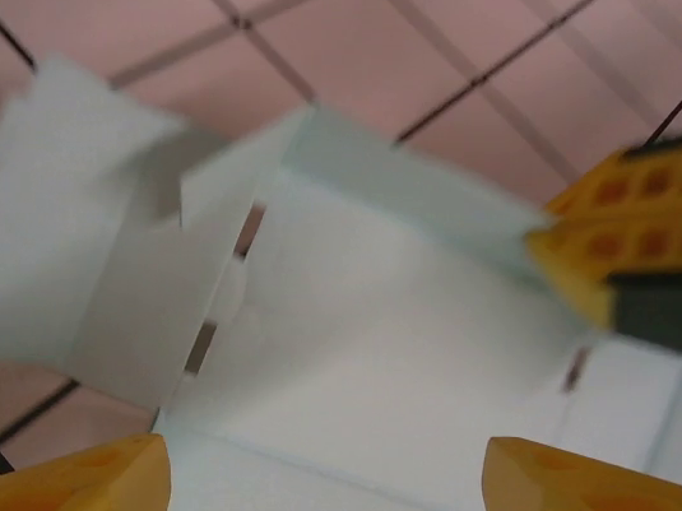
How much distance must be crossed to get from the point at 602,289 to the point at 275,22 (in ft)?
0.71

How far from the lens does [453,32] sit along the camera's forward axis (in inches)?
12.57

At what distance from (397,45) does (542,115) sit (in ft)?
0.33

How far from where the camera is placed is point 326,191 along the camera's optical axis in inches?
7.37

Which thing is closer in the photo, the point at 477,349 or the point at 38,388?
the point at 38,388

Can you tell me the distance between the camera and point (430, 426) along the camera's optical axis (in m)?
0.20

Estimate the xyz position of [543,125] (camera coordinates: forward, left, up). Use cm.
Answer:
(31.3, -12.3, 7.9)

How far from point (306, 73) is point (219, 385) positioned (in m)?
0.17

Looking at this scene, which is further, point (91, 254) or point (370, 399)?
point (370, 399)

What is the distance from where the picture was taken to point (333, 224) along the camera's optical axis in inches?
7.50

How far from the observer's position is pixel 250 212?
0.612 feet

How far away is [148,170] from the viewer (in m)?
0.18

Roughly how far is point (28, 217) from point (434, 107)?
212 millimetres

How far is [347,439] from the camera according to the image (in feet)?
0.64

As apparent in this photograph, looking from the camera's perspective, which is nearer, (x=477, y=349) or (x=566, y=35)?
(x=477, y=349)

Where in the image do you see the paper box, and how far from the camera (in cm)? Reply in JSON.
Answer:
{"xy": [360, 325], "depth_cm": 19.8}

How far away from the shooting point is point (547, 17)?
0.36 m

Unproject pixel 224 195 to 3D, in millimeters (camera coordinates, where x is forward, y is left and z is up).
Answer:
(180, 42, 21)
